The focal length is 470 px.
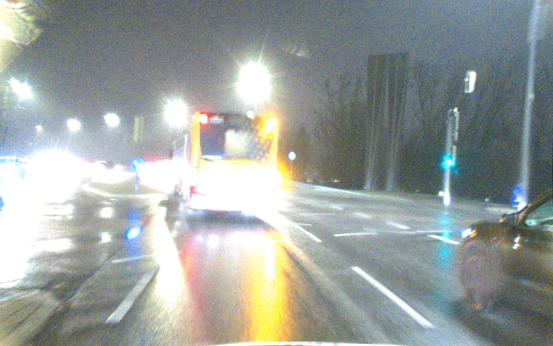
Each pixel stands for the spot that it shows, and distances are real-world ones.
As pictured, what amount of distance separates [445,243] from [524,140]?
479cm

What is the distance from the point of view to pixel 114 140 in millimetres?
21207

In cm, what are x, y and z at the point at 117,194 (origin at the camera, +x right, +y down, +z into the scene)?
(-739, 104, 2102)

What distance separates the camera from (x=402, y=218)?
17.2 meters

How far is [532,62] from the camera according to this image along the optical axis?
43.0 feet

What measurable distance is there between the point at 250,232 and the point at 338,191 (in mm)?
18195

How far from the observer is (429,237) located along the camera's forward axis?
12.0 m

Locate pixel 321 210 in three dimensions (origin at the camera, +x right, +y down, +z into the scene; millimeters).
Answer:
(1673, 1572, 19088)

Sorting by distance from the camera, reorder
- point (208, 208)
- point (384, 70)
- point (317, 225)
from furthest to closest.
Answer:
point (384, 70)
point (317, 225)
point (208, 208)

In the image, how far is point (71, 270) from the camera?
6773mm

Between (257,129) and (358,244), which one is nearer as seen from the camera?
(358,244)

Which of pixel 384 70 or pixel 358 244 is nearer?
pixel 358 244

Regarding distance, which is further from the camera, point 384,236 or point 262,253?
point 262,253

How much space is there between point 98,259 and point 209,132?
18.7ft

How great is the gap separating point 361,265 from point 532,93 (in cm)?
861

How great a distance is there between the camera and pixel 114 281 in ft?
20.7

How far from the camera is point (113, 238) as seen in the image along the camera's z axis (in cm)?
996

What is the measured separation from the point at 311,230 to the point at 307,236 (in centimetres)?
122

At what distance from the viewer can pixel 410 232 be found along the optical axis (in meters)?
12.9

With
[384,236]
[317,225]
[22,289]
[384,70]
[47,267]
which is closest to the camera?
[22,289]

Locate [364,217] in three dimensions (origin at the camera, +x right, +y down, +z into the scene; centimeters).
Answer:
(302, 162, 1678)

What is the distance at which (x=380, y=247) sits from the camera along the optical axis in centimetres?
974

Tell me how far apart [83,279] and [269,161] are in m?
7.32
